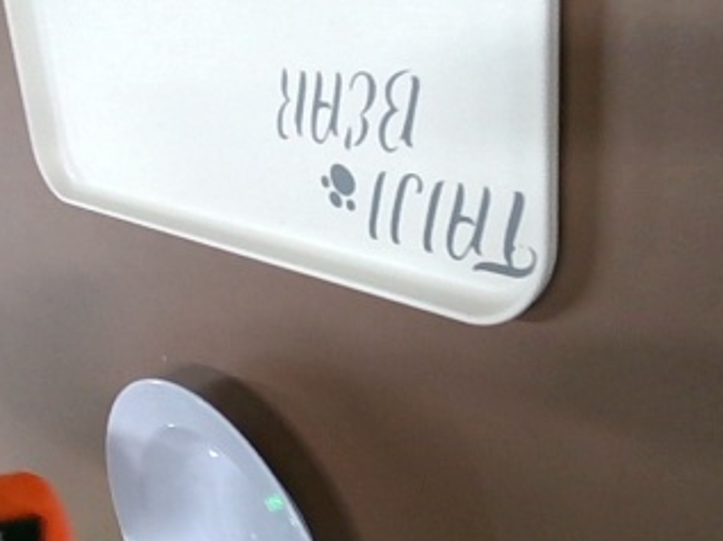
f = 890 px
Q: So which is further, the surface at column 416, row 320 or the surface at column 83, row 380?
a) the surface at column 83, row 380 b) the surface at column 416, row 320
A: a) the surface at column 83, row 380
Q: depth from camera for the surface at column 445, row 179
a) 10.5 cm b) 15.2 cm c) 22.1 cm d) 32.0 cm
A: d) 32.0 cm
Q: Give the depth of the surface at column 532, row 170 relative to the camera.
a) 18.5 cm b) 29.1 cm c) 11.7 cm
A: b) 29.1 cm
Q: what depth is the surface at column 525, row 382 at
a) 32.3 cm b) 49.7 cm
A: a) 32.3 cm
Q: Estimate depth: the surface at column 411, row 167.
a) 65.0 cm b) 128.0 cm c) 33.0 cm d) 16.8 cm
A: c) 33.0 cm
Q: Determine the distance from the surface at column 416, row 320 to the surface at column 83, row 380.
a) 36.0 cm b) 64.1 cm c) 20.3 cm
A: a) 36.0 cm
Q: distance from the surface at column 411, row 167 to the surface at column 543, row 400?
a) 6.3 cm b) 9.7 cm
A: b) 9.7 cm
